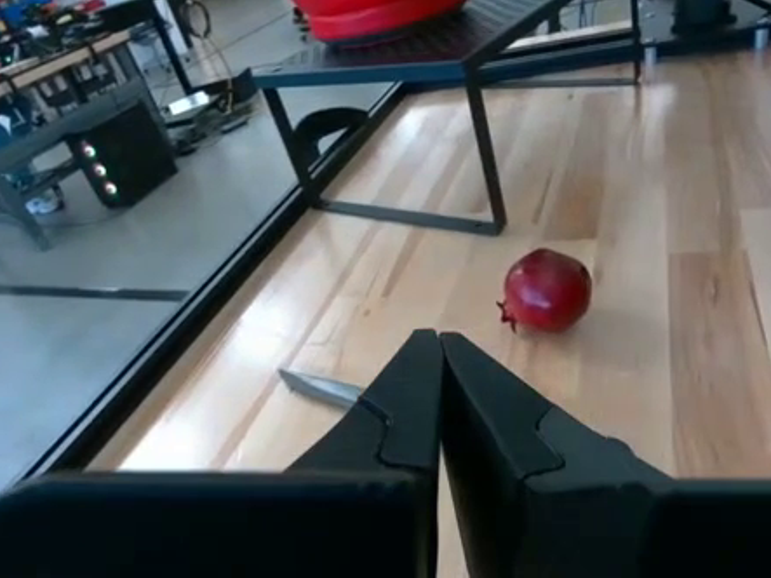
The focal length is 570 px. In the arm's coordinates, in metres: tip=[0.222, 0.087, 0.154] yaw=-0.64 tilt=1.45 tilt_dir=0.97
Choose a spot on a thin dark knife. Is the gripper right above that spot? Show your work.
Thin dark knife: at (321, 387)
Where the gripper would land: below the picture
Offset right in the picture ≈ -0.089 m
Offset up in the picture ≈ 0.180 m
Picture right, in the arm's axes = (cos(yaw), sin(yaw)) = (cos(-0.64), sin(-0.64)) = (0.802, -0.597)
Picture up, in the arm's axes = (-sin(yaw), cos(yaw)) = (0.597, 0.802)
Move = offset right · picture right + offset up · picture up = -0.089 · (0.802, -0.597) + 0.180 · (0.597, 0.802) = (0.036, 0.197) m
Goal = tip + move = (0.222, 0.087) + (0.036, 0.197) = (0.258, 0.284) m
Length of the move = √(0.036² + 0.197²) = 0.200 m
Lined up (within 0.02 m)? 0.200 ≥ 0.02, so no
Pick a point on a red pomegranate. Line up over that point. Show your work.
Red pomegranate: at (547, 289)
Where the gripper would land: below the picture
Offset right in the picture ≈ 0.050 m
Offset up in the picture ≈ 0.178 m
Picture right, in the arm's axes = (cos(yaw), sin(yaw)) = (cos(-0.64), sin(-0.64)) = (0.802, -0.597)
Picture up, in the arm's axes = (-sin(yaw), cos(yaw)) = (0.597, 0.802)
Move = offset right · picture right + offset up · picture up = 0.050 · (0.802, -0.597) + 0.178 · (0.597, 0.802) = (0.146, 0.113) m
Goal = tip + move = (0.222, 0.087) + (0.146, 0.113) = (0.368, 0.200) m
Length of the move = √(0.146² + 0.113²) = 0.185 m
Lined up to begin with (within 0.02 m)? 0.185 ≥ 0.02, so no
